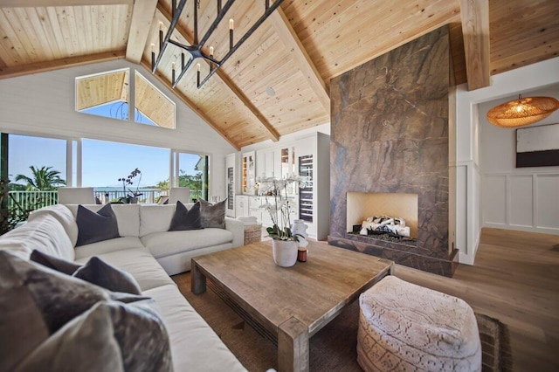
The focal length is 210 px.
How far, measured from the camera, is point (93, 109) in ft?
14.8

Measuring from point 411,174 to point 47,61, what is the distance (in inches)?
254

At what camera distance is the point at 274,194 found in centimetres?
174

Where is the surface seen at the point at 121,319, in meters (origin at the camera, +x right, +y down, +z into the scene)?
(-0.34, 0.28, 0.44)

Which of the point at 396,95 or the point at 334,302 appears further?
the point at 396,95

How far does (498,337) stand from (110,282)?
237cm

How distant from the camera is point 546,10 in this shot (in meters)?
2.07

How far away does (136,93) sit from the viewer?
5.10 meters

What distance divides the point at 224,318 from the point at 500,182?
20.6 feet

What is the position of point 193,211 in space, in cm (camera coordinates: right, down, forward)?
(-121, 36, 290)

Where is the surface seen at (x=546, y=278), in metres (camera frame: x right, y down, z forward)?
(3.00, 1.04, 2.32)

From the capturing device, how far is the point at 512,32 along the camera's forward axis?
7.63ft

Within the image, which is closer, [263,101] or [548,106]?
[548,106]

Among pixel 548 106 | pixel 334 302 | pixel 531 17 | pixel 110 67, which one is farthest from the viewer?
pixel 110 67

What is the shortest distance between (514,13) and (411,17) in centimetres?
97

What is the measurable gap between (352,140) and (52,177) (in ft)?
18.8

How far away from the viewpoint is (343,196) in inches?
135

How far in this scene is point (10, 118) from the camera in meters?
3.66

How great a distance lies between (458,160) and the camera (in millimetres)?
2859

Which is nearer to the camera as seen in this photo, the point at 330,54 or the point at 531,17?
the point at 531,17

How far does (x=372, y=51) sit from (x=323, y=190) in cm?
246

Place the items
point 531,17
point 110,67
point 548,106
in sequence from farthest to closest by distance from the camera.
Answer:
point 110,67 → point 548,106 → point 531,17

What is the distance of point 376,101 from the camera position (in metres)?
3.03
